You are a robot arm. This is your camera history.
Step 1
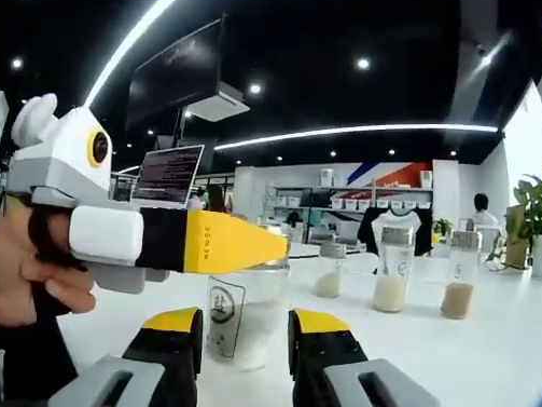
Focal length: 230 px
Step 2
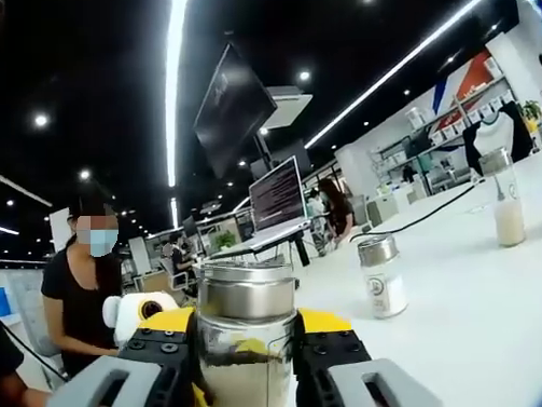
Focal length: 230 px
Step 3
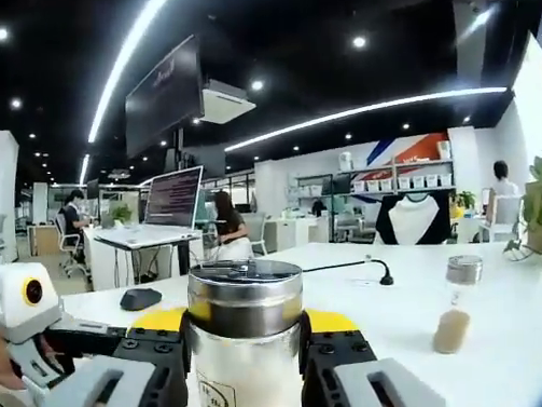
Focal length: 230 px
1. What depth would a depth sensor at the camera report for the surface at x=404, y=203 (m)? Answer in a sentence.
The range from the camera to the surface at x=404, y=203 is 1.12 meters.
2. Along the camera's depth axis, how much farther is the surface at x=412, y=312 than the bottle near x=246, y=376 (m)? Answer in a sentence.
With the bottle near x=246, y=376 set to zero depth, the surface at x=412, y=312 sits at 0.24 meters.
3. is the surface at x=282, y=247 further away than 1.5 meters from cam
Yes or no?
Yes
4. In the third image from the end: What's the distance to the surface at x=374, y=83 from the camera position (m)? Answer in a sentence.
From where the picture was taken, the surface at x=374, y=83 is about 2.84 meters away.
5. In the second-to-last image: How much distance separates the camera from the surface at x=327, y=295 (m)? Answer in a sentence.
From where the picture was taken, the surface at x=327, y=295 is about 0.36 meters away.
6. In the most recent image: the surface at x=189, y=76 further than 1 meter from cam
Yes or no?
No
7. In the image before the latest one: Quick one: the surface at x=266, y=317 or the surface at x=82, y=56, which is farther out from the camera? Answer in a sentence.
As for the surface at x=82, y=56 and the surface at x=266, y=317, the farther away is the surface at x=82, y=56.
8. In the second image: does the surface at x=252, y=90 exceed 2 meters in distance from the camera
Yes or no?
No
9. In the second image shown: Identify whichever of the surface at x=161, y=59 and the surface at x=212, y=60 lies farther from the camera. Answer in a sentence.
Between the surface at x=161, y=59 and the surface at x=212, y=60, the more distant from the lens is the surface at x=212, y=60.
